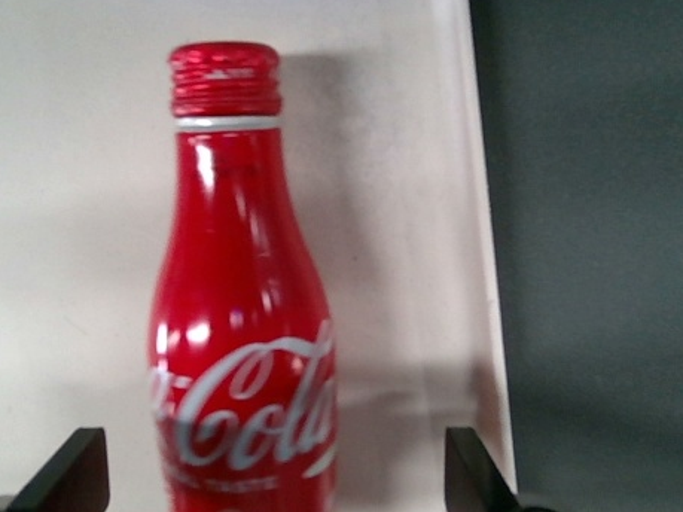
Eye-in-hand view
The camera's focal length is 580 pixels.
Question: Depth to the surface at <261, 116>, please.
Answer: 14.9 cm

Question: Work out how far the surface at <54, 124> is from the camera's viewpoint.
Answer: 19.3 cm

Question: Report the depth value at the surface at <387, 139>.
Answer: 17.5 cm

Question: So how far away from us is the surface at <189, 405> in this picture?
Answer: 14.7 cm

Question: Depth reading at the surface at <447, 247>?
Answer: 17.9 cm

